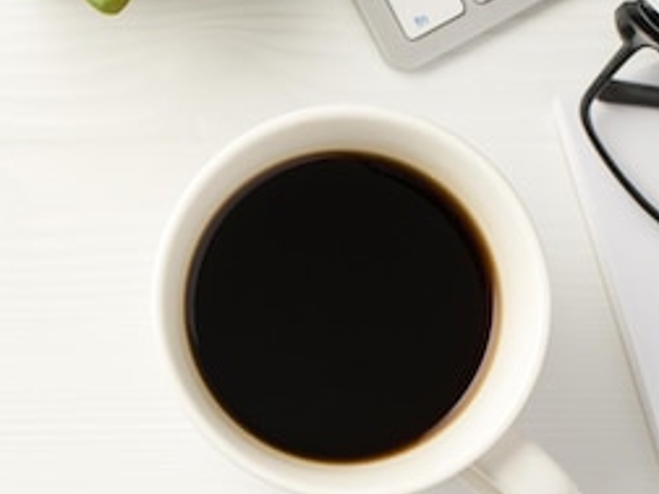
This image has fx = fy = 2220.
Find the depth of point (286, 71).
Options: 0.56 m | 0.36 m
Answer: 0.56 m
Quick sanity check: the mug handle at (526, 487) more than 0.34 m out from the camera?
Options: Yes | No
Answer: Yes
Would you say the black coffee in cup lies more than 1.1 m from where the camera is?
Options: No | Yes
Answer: No
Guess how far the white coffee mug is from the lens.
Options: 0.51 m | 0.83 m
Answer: 0.51 m
